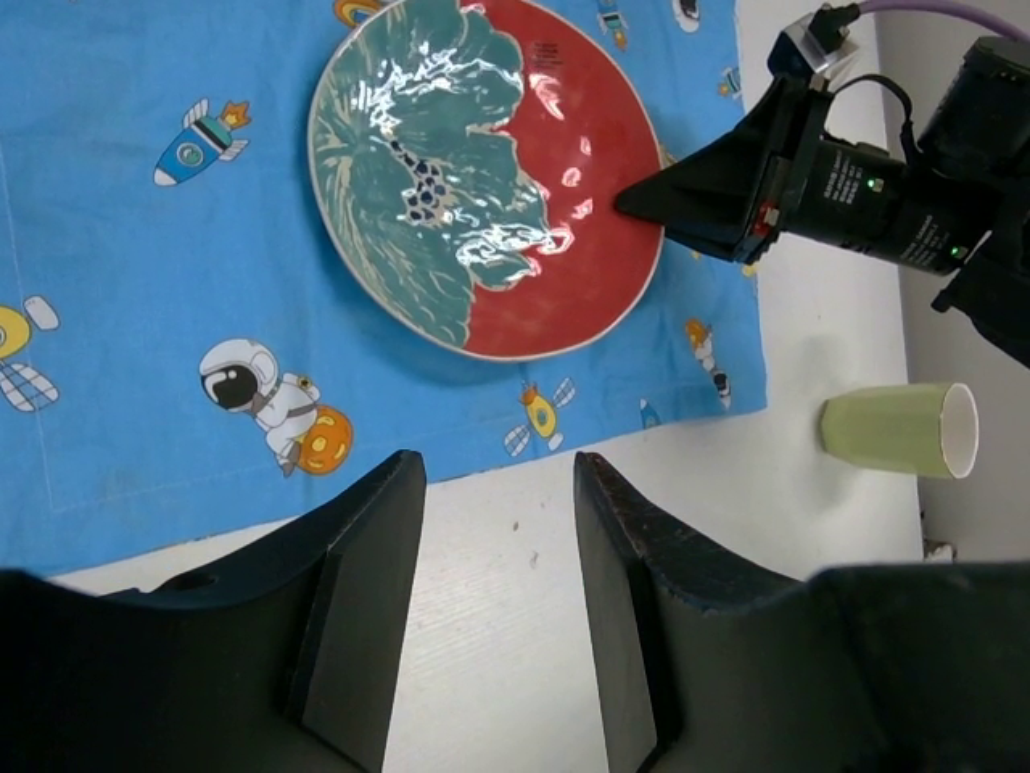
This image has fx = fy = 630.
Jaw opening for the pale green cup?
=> 74 mm
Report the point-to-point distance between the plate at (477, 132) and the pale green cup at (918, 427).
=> 434 mm
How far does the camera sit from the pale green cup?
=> 528 mm
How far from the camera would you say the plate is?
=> 376 mm
